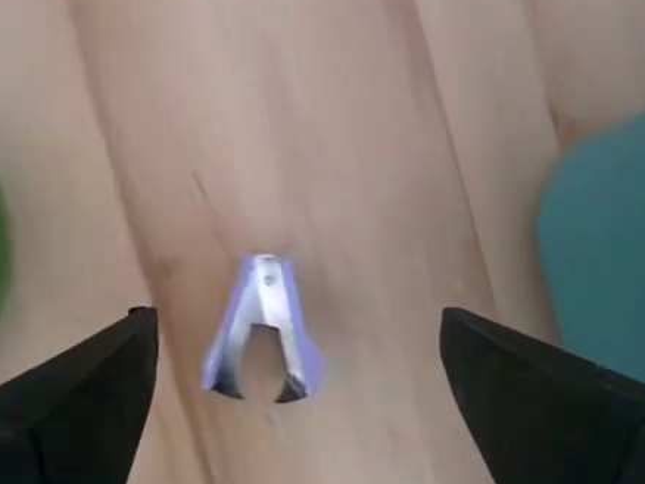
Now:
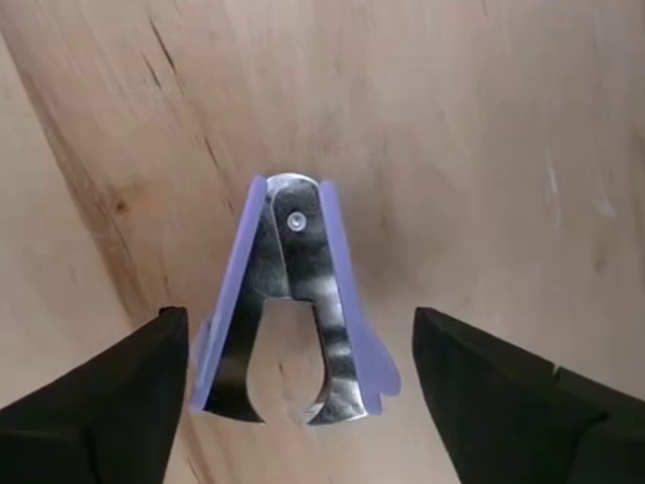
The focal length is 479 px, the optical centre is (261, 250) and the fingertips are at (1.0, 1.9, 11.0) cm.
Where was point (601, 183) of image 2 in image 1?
[452, 269]
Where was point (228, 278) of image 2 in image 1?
[228, 312]
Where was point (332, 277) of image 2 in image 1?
[288, 313]
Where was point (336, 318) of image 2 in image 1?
[291, 337]
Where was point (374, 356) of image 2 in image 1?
[314, 360]
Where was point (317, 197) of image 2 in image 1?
[280, 267]
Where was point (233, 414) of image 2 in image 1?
[226, 392]
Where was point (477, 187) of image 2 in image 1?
[380, 270]
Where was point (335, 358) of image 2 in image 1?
[290, 360]
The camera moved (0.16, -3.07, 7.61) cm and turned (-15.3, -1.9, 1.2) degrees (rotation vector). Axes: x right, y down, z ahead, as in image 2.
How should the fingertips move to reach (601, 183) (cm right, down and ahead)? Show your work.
Match in image 1: (452, 269)
Lens distortion: small
With the camera's turn undone = (452, 269) rotated by (15.3, 1.9, -1.2) degrees = (475, 134)
Disparity in x = 475 − 601 = -126 px
Pixels from centre = 475 − 261 = 214 px
Depth = (focal length × move right − pixels from centre × move ahead) ÷ disparity = (479 × 0.16 − 214 × 7.61) ÷ (-126) = (76.64 − 1628.54) ÷ (-126) = -1551.9 ÷ (-126) = 12.3 cm
Right of the camera ≈ 8.9 cm
Down from the camera ≈ -1.7 cm
From the fingertips = (right, down, depth) − fingertips = (8.9, -1.7, 12.3) − (1.0, 1.9, 11.0) = (7.9, -3.6, 1.3) cm
Would the fingertips close on that exact spot? no
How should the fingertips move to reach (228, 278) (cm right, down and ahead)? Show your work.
Match in image 1: (228, 312)
Lens distortion: small
With the camera's turn undone = (228, 312) rotated by (15.3, 1.9, -1.2) degrees = (244, 184)
Disparity in y = 184 − 278 = -94 px
Pixels from centre = 184 − 250 = -66 px
Depth = (focal length × move down − pixels from centre × move ahead) ÷ disparity = (479 × (-3.07) − (-66) × 7.61) ÷ (-94) = (-1470.53 − (-502.26)) ÷ (-94) = -968.27 ÷ (-94) = 10.3 cm
Right of the camera = (x − centre x) × depth ÷ focal length = (228 − 261) × 10.3 ÷ 479 = -0.7 cm
Down from the camera = (y − centre y) × depth ÷ focal length = (278 − 250) × 10.3 ÷ 479 = 0.6 cm
From the fingertips = (right, down, depth) − fingertips = (-0.7, 0.6, 10.3) − (1.0, 1.9, 11.0) = (-1.7, -1.3, -0.7) cm
Would the fingertips close on that exact spot? maybe
